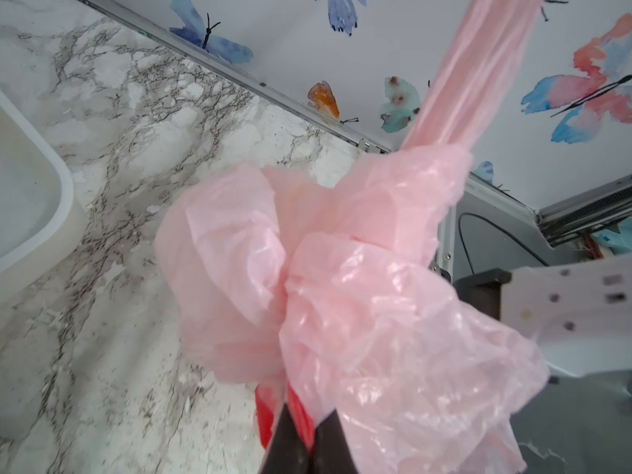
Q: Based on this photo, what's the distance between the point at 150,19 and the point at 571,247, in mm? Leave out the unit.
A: 842
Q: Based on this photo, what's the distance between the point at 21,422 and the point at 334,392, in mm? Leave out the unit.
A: 284
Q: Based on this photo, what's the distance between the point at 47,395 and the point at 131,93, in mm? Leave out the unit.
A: 308
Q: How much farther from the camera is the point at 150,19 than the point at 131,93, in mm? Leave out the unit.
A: 91
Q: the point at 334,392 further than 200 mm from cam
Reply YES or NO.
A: NO
